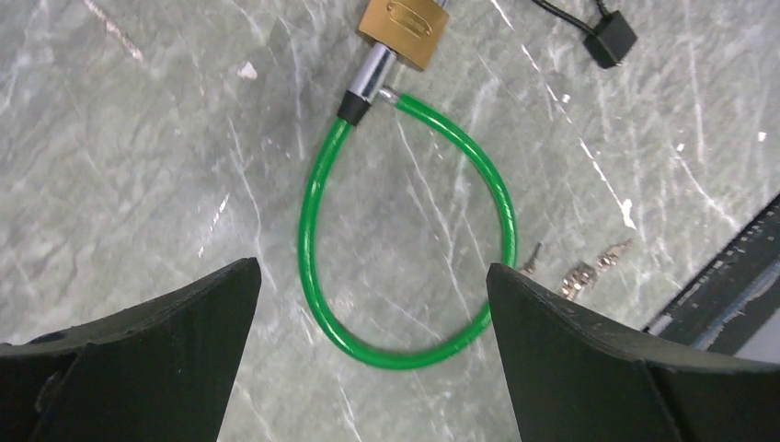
the brass padlock lateral side vs the fingertips: right
the brass padlock forward separation from the jaw tips along the gripper's pointing direction: 203 mm
